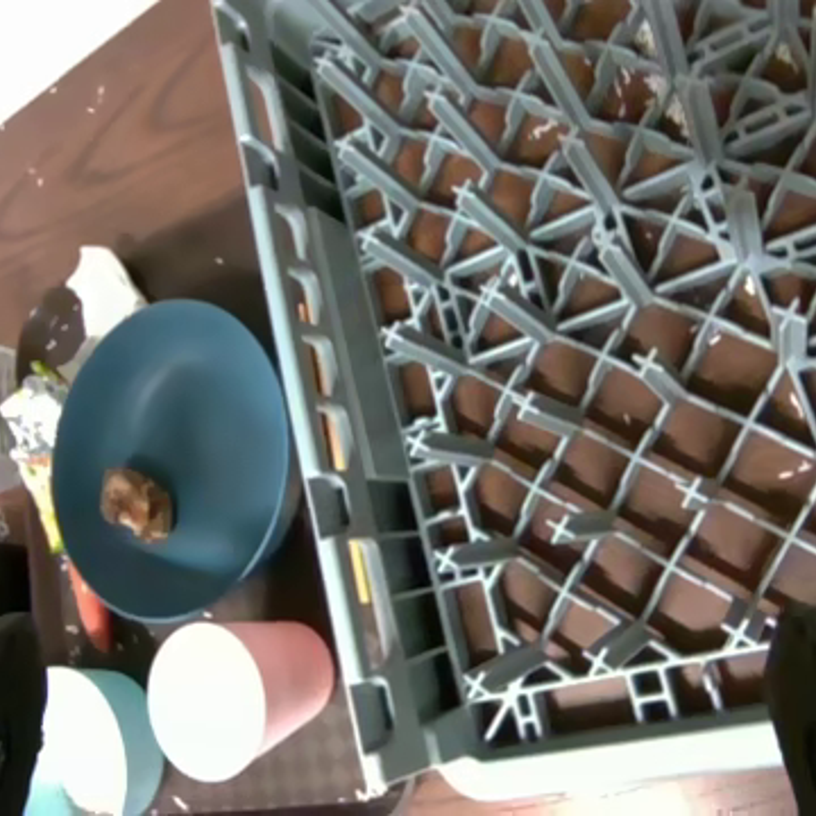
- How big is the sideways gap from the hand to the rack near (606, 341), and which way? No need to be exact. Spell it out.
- right: four inches
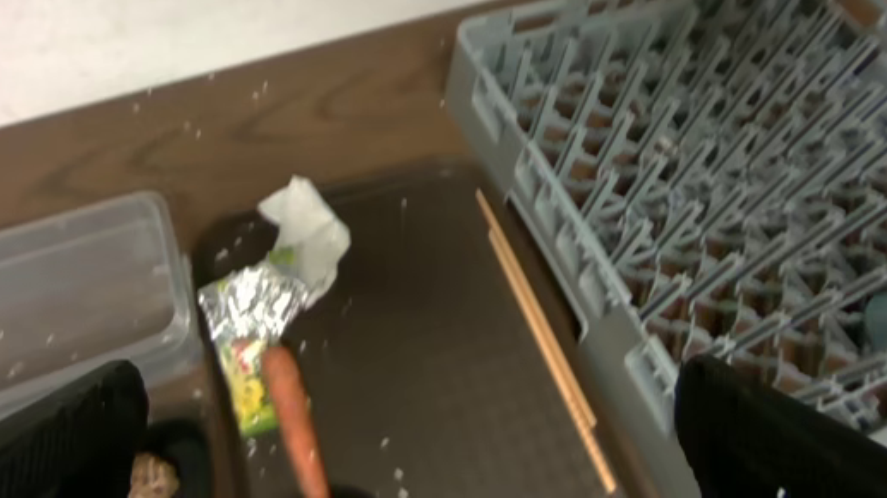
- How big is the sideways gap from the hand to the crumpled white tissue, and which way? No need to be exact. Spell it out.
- left: four inches
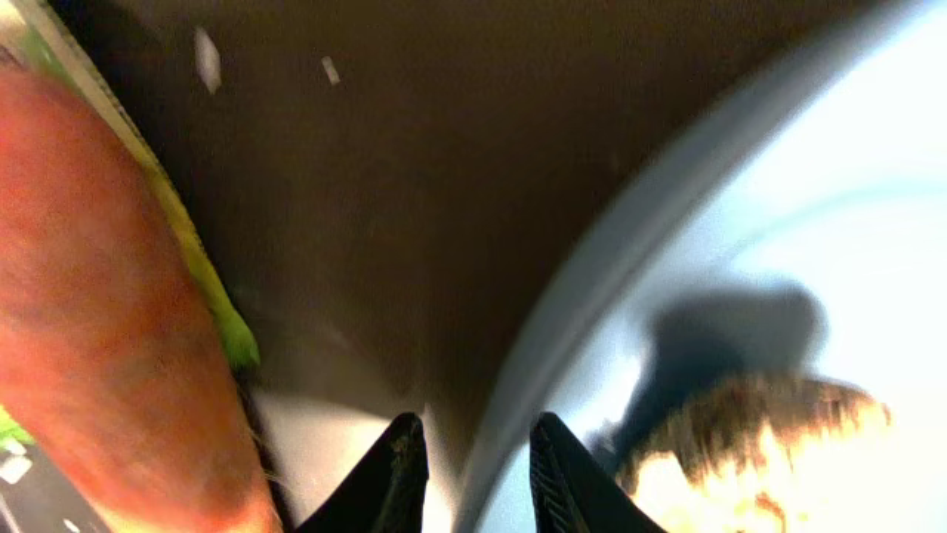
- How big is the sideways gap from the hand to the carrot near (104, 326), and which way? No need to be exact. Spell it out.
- left: two inches
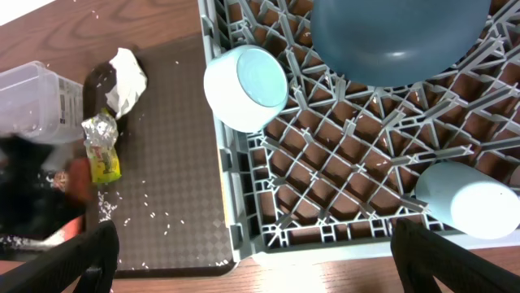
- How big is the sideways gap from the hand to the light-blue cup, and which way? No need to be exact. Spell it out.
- right: eight inches
